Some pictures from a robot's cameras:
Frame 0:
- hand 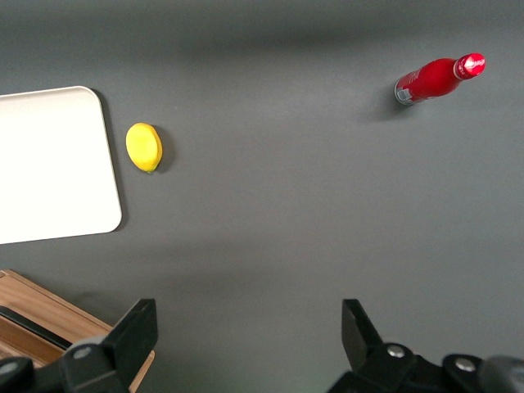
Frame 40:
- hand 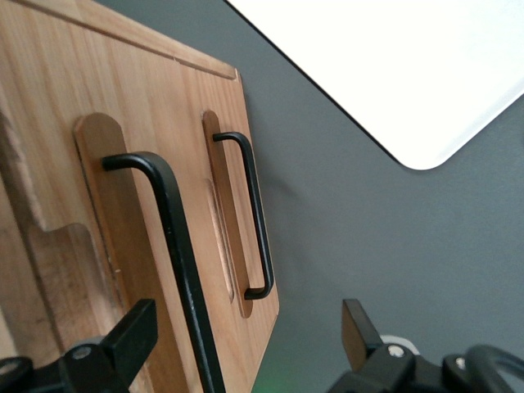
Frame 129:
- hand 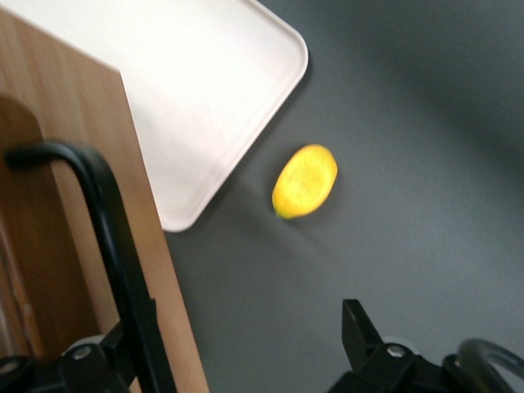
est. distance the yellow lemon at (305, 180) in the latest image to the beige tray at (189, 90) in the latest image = 172 mm
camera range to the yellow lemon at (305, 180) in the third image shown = 323 mm
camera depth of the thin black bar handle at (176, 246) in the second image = 155 mm
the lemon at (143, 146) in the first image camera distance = 541 mm
